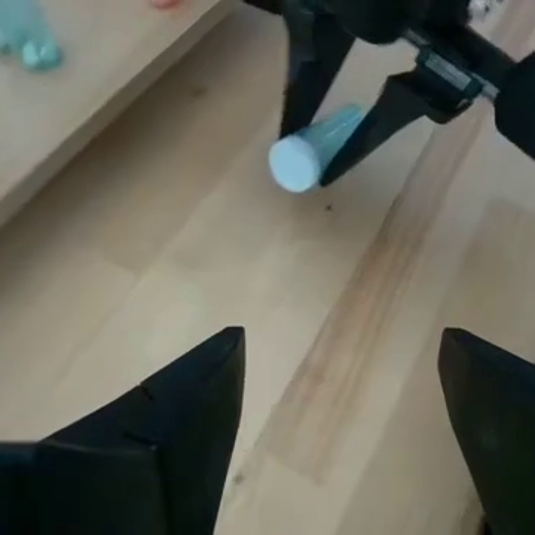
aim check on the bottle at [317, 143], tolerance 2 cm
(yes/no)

no

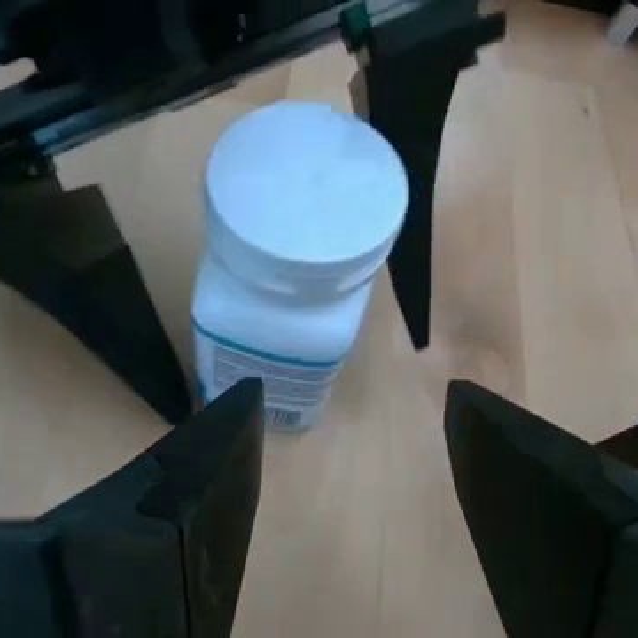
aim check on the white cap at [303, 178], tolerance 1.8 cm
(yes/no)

no

